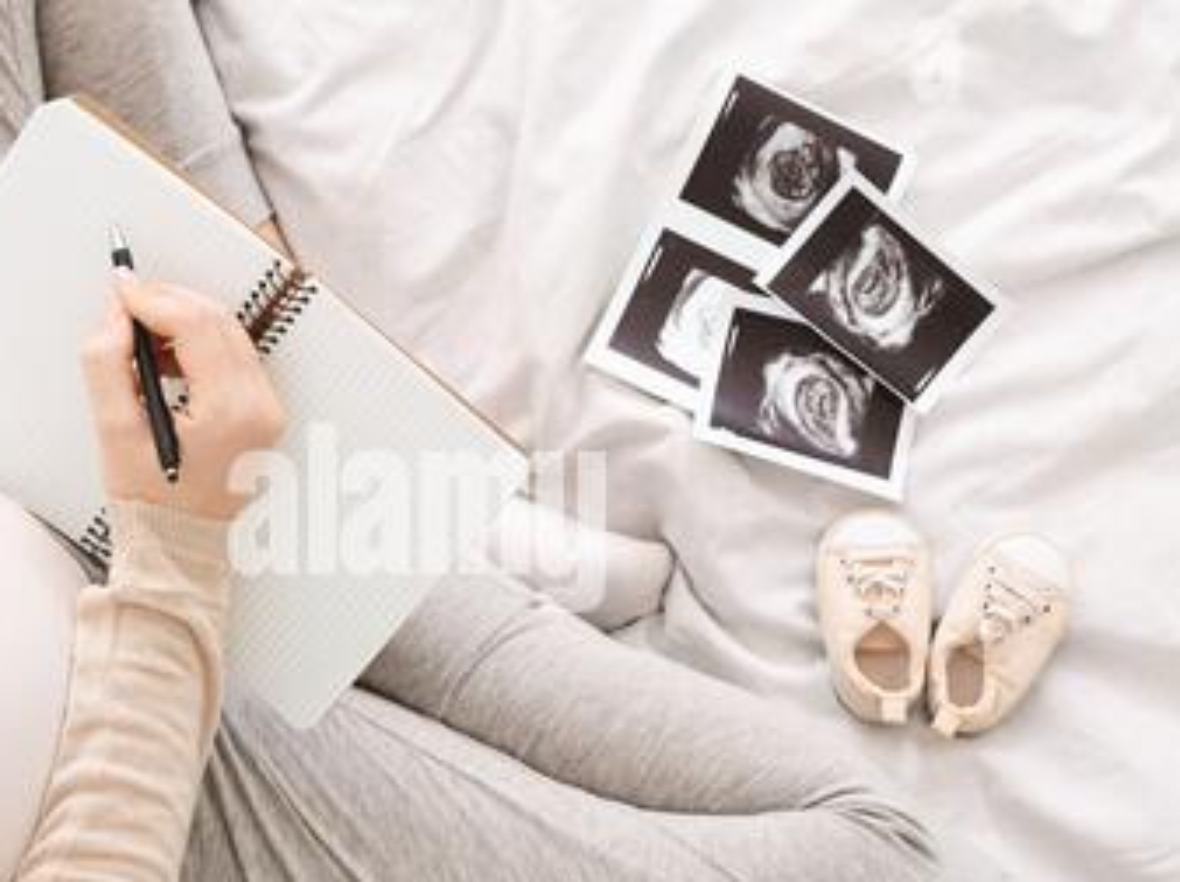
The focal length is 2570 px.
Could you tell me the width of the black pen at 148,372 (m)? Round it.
0.01 m
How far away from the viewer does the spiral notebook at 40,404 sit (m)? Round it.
1.35 m
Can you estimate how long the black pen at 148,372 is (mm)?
129 mm
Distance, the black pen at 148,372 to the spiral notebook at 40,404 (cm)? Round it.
12 cm
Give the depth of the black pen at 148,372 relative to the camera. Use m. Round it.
1.26 m
